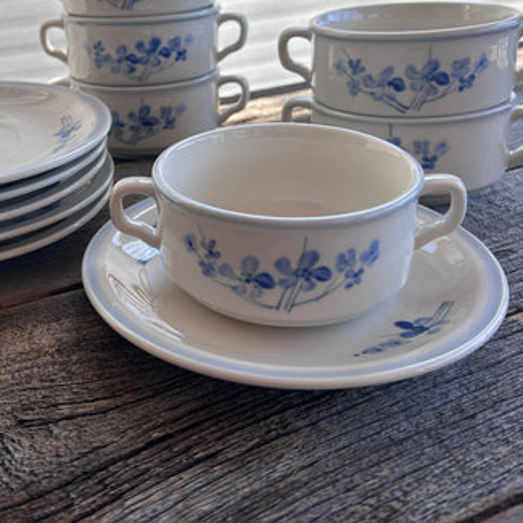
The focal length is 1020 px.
(1) How much distance separates the camera from the spot at pixel <279, 145>? Report lengths in inches.
Solution: That's 18.7 inches.
(2) How much distance separates the camera from the white saucer near <301, 354>? Report lengths in inches.
Solution: That's 15.1 inches.
(3) How much distance separates the camera from the ceramic handle loop near <123, 216>? Report lengths in inches.
Solution: That's 17.1 inches.
(4) How much distance separates the camera from the stacked bowl near <427, 82>? Report lengths in inches.
Solution: That's 19.5 inches.
